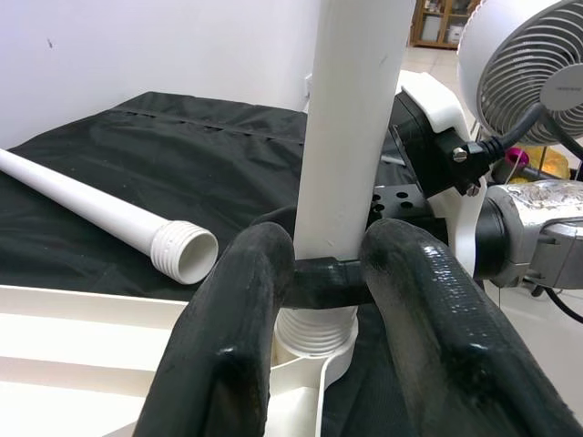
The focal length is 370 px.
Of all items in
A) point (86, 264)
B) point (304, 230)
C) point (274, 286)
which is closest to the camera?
point (274, 286)

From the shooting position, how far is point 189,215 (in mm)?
362

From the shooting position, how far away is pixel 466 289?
0.06m

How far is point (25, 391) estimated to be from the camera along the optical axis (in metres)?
0.21

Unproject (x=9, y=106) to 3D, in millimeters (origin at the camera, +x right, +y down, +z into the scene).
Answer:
(-375, -139, 474)

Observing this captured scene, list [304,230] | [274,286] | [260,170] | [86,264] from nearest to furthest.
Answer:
[274,286] < [304,230] < [86,264] < [260,170]

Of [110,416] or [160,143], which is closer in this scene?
[110,416]

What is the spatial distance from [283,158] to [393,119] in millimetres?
298

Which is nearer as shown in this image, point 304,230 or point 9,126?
point 304,230

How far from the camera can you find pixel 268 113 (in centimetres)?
57.1

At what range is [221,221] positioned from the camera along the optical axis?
1.164 ft

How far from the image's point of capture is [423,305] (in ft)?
0.21

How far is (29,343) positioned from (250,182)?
24.4 cm

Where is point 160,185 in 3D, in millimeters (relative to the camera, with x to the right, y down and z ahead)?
(-153, -33, 409)

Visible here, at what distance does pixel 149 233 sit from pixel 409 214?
0.20m

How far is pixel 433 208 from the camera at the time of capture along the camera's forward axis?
0.653ft

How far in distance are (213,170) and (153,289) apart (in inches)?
7.21

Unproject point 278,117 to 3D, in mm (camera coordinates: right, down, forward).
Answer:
(-30, -146, 557)

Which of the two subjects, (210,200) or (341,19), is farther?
(210,200)

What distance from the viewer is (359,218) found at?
17.9 centimetres

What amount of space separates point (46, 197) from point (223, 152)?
0.20m

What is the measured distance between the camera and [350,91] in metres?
0.15
